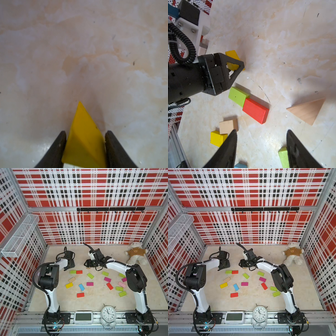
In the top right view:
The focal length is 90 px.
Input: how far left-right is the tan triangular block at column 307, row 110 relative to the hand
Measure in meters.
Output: 0.067 meters right.
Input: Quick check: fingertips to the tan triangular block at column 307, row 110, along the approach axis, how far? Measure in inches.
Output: 1.6 inches.
